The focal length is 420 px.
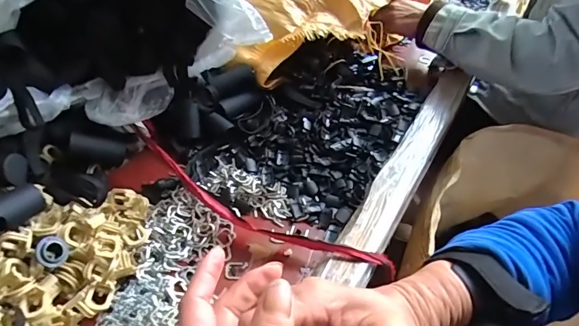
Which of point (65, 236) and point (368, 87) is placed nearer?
point (65, 236)

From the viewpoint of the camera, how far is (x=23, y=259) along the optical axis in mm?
373

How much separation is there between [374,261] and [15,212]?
0.335 m

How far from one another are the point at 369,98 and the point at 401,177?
0.490 ft

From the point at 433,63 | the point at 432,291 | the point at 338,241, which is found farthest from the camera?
the point at 433,63

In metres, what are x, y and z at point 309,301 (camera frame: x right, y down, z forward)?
(0.010, 0.069, 0.207)

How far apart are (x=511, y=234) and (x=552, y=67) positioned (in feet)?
1.246

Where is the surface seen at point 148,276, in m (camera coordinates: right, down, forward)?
(-0.135, 0.109, 0.400)

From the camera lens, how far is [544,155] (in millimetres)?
696

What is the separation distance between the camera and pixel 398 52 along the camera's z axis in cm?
80.0

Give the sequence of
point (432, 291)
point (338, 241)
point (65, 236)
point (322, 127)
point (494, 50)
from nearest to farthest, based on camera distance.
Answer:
point (432, 291) → point (65, 236) → point (338, 241) → point (322, 127) → point (494, 50)

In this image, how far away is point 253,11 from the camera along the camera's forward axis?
1.457ft

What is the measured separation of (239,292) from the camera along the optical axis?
24.3 centimetres

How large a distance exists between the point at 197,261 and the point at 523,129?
57.1 centimetres

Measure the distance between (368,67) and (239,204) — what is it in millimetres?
318

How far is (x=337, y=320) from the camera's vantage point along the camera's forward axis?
206 millimetres

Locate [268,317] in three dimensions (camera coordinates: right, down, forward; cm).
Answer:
(-0.9, 6.7, 17.9)

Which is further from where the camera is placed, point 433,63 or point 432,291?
point 433,63

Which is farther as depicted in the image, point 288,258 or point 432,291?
point 288,258

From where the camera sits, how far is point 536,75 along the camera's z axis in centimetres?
58.1

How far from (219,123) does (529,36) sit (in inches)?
17.36

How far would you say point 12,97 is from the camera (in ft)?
1.287

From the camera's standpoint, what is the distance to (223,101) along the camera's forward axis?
1.841 feet
